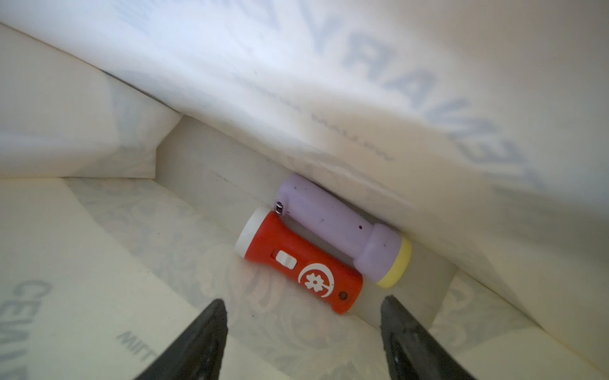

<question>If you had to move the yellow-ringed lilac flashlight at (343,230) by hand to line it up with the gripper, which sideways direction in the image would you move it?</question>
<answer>left</answer>
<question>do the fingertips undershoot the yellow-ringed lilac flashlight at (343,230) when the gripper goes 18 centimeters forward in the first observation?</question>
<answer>no</answer>
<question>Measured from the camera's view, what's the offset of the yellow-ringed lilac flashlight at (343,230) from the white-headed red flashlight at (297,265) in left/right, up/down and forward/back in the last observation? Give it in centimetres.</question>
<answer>right 3.8 centimeters, then up 2.9 centimeters, then back 0.6 centimeters</answer>
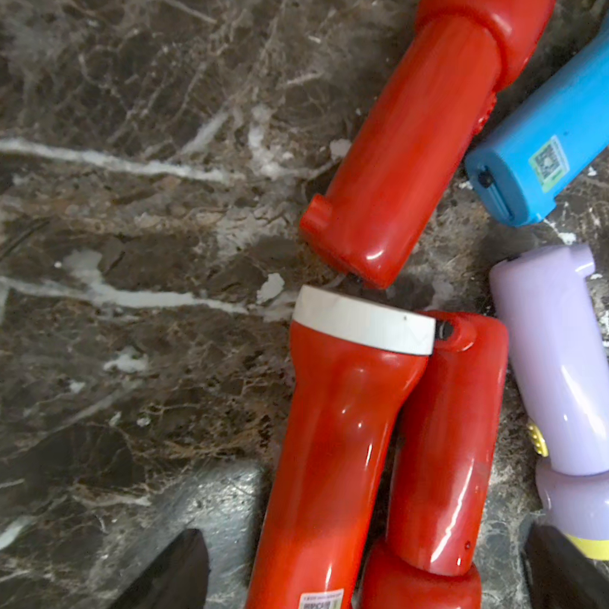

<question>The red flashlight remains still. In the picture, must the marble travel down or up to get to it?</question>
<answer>up</answer>
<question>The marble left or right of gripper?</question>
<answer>left</answer>
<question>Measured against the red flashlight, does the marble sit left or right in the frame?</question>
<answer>left</answer>
